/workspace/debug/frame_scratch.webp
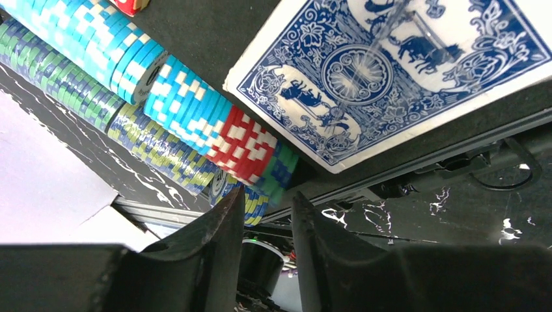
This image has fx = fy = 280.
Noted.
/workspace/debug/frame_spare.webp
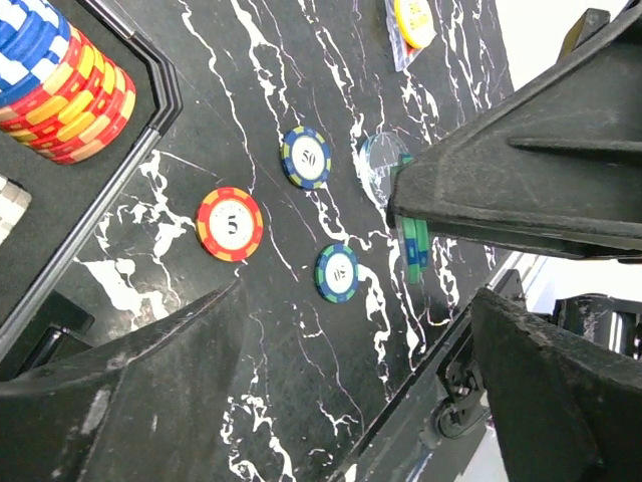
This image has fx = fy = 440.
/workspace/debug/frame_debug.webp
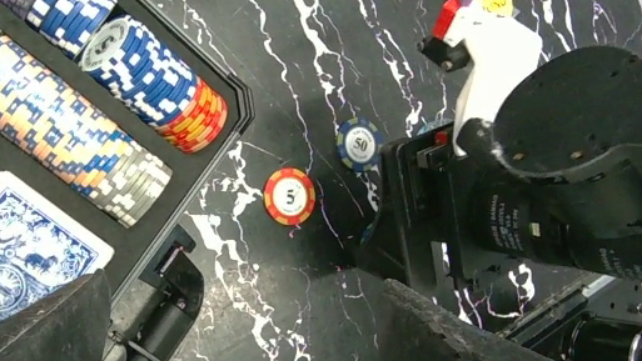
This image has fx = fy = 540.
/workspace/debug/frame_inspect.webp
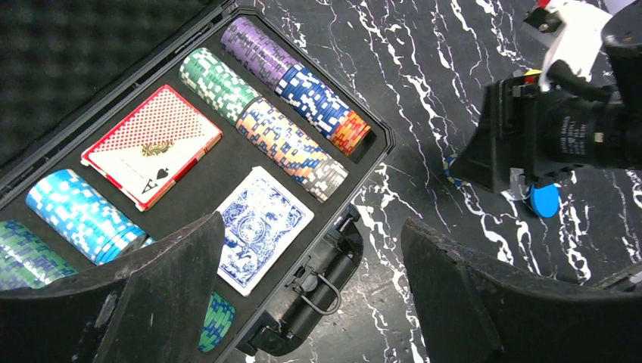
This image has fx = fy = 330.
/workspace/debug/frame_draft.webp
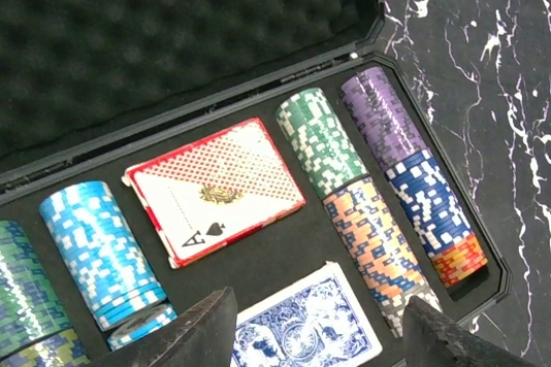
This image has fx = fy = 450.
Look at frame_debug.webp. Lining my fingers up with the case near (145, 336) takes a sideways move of 2 in to the left.
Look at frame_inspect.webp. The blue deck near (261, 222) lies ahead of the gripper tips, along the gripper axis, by 3 in.
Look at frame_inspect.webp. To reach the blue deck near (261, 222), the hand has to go left.
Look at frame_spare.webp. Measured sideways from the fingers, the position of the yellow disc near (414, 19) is 2 in to the right.
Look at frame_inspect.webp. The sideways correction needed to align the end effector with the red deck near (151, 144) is 5 in to the left.
